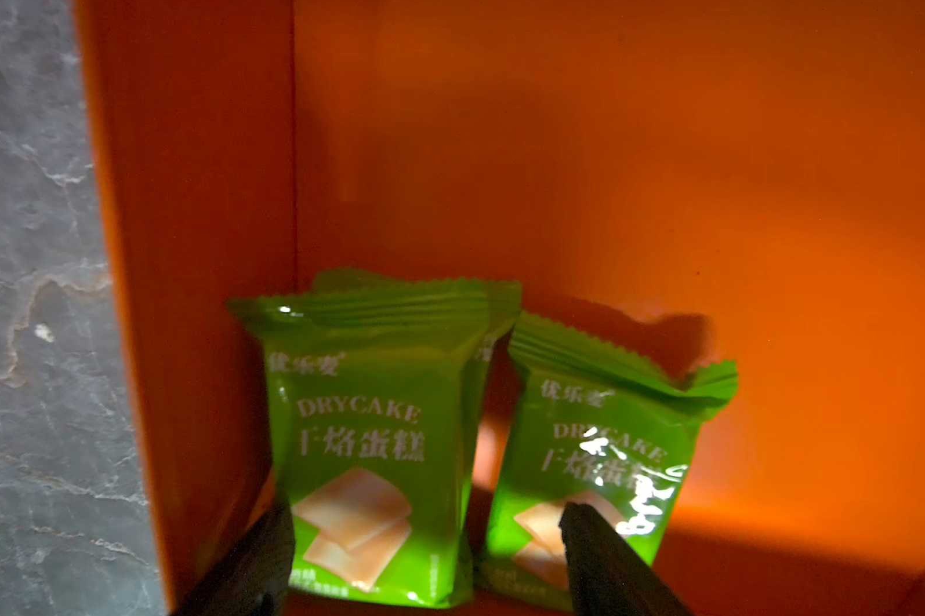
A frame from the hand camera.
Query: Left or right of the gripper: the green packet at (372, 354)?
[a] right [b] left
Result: [b] left
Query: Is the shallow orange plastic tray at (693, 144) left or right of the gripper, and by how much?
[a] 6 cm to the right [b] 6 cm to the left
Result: [a] 6 cm to the right
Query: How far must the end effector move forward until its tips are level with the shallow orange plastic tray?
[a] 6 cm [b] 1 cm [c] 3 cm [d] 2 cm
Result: [c] 3 cm
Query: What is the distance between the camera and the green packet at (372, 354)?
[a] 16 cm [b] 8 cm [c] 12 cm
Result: [b] 8 cm
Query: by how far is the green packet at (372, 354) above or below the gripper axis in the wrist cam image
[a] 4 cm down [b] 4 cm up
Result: [b] 4 cm up
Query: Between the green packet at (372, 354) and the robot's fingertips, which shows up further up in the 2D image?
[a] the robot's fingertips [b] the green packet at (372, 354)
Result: [b] the green packet at (372, 354)
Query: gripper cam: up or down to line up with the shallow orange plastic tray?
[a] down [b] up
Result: [b] up
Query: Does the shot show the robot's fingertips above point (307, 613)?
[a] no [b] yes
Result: [b] yes
